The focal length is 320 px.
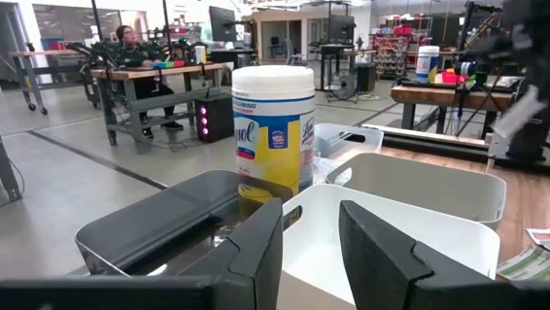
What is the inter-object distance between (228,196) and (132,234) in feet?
0.439

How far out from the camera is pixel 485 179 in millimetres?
396

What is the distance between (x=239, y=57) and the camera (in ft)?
13.499

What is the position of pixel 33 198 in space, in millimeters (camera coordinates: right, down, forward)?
(-1752, 319, 2324)

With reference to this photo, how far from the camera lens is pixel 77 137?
149.17 inches

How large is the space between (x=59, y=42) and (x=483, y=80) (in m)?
5.960

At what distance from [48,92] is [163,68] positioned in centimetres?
380.4

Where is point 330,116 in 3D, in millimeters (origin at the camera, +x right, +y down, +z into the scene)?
(780, -537, 4369)

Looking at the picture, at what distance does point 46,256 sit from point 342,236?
206.7 centimetres

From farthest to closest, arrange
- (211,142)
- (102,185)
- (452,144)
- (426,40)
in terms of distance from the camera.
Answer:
(426,40) → (211,142) → (102,185) → (452,144)

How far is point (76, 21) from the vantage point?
522.4 cm

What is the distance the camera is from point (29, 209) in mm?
2167

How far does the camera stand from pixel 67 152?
330.0 cm

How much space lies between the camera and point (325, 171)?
45.8cm

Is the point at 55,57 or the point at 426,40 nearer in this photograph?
the point at 426,40

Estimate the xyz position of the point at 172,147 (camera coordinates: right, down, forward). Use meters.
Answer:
(-1.088, -0.081, 3.404)

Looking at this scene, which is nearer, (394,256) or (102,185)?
(394,256)

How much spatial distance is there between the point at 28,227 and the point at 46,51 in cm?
376.8

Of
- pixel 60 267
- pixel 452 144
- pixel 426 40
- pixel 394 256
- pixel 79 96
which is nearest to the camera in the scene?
pixel 394 256

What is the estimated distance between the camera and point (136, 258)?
351 mm

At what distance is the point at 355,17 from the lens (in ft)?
17.637

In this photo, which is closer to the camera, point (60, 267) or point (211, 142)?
point (60, 267)

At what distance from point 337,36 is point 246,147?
211.29 inches
